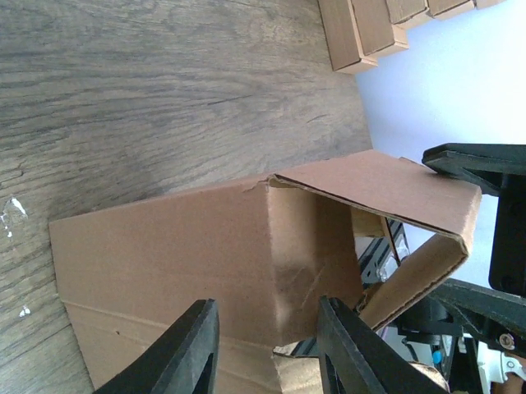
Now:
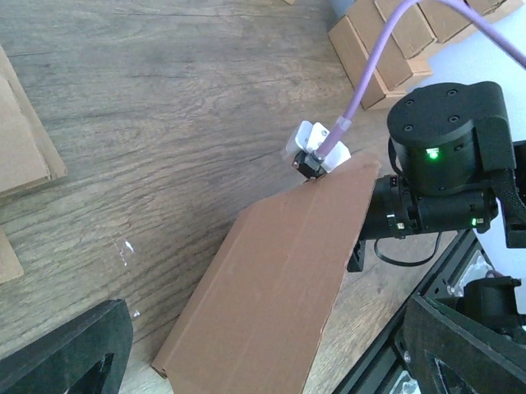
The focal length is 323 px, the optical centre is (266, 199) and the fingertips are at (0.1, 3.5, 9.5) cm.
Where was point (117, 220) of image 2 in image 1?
[1, 162]
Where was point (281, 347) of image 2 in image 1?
out of view
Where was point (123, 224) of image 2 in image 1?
[10, 170]
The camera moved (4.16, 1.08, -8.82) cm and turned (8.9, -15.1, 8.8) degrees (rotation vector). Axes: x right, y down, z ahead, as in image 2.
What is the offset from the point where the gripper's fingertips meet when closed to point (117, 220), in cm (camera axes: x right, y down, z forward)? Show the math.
Same point in image 1: (1, 162)
Lens distortion: small
Without the rotation = (1, 162) rotated by (-8.9, 15.1, -8.8) degrees = (121, 243)
Disparity in y = 243 - 220 = 23 px
Pixels from centre = 243 - 199 = 44 px
Depth = (focal length × move down - pixels from centre × move ahead) / disparity = (323 × 1.08 - 44 × (-8.82)) / 23 = (348.84 - (-388.08)) / 23 = 736.92 / 23 = 32.0 cm
Right of the camera = (x - centre x) × depth / focal length = (117 - 266) × 32.0 / 323 = -14.8 cm
Down from the camera = (y - centre y) × depth / focal length = (220 - 199) × 32.0 / 323 = 2.1 cm
Offset = (right, down, depth) - fingertips = (-14.8, 2.1, 32.0) - (0.1, 3.5, 9.5) = (-14.9, -1.4, 22.5) cm
Between the fingers? no
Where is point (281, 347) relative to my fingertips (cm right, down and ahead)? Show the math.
Same point in image 1: out of view, so can't triangulate
Depth ≈ 17.8 cm
Right of the camera = (x - centre x) × depth / focal length = (281 - 266) × 17.8 / 323 = 0.8 cm
Down from the camera = (y - centre y) × depth / focal length = (347 - 199) × 17.8 / 323 = 8.2 cm
Offset = (right, down, depth) - fingertips = (0.8, 8.2, 17.8) - (0.1, 3.5, 9.5) = (0.7, 4.7, 8.3) cm
Between the fingers? no
